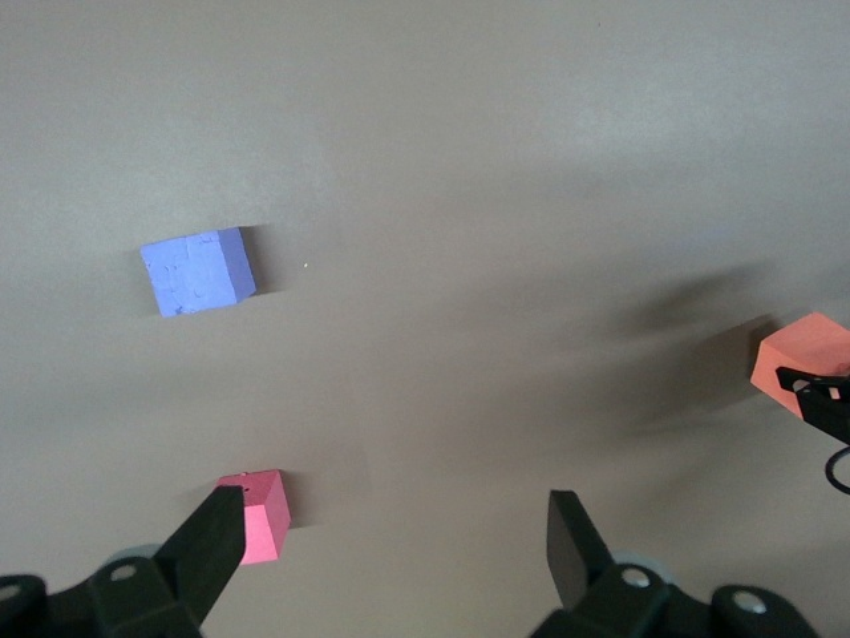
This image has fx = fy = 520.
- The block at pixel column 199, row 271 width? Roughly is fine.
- ~0.08 metres
